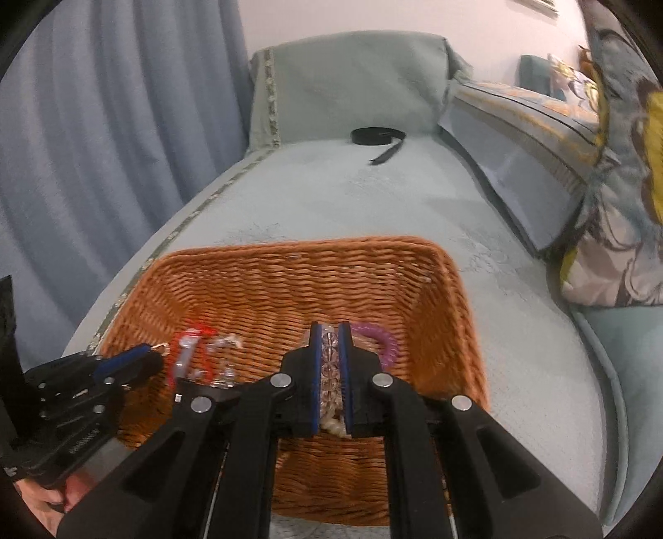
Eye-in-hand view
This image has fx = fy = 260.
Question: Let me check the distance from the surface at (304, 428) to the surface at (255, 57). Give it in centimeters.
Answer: Just about 121.4 cm.

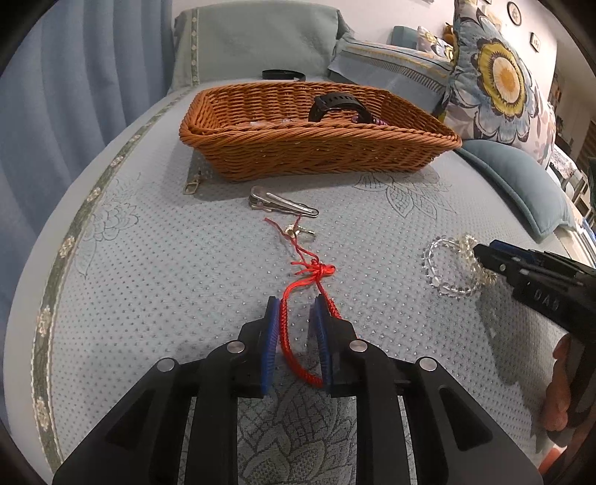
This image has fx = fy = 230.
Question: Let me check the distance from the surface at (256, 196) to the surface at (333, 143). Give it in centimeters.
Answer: Just about 7.7 cm.

